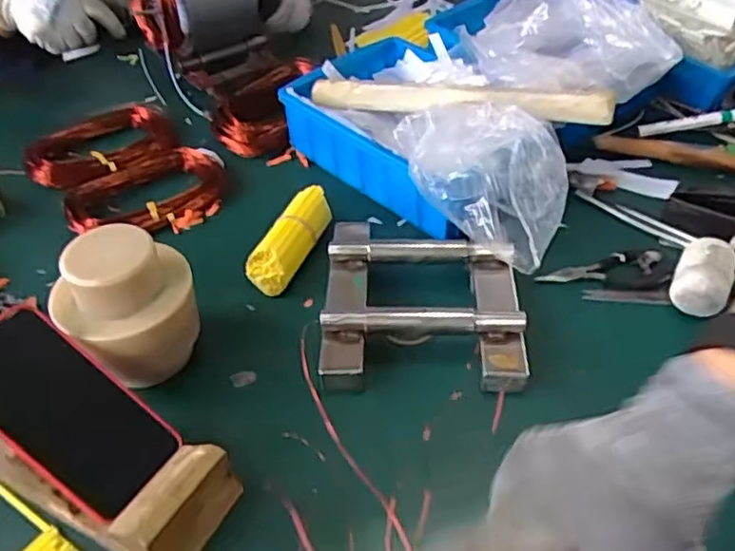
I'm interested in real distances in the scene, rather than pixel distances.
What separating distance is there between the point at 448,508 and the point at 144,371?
265 millimetres

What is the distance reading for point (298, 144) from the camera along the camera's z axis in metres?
0.790

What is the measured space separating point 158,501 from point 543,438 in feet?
0.854

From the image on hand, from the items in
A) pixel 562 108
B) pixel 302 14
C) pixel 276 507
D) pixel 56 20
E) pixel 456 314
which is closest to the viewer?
pixel 276 507

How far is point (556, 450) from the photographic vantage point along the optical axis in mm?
296

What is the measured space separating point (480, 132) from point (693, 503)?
47.5 cm

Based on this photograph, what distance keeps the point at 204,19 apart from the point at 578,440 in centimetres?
75.5

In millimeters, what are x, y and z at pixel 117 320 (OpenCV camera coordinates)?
(-193, 35, 500)

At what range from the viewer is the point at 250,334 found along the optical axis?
59.8 centimetres

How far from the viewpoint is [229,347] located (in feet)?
1.916

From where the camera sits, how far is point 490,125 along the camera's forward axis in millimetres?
673

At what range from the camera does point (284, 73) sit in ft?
2.766

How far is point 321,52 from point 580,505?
882mm

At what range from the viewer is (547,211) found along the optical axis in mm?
632

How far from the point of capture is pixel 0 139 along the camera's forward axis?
86.3 cm

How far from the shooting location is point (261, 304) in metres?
0.624

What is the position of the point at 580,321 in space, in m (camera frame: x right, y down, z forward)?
(0.193, 0.042, 0.589)

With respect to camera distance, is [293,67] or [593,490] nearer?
[593,490]

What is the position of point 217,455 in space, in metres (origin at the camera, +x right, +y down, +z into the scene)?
(-0.103, 0.123, 0.444)

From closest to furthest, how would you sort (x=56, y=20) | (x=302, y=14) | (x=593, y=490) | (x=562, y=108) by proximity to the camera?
1. (x=593, y=490)
2. (x=562, y=108)
3. (x=56, y=20)
4. (x=302, y=14)

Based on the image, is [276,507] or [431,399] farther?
[431,399]

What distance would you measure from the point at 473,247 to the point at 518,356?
12.0cm

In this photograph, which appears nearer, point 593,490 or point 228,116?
point 593,490
